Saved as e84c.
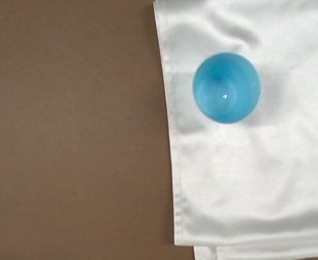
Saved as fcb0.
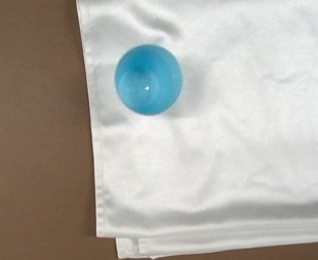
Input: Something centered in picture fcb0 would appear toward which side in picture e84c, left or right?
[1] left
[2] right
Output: [2] right
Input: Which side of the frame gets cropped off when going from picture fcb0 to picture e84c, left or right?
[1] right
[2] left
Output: [1] right
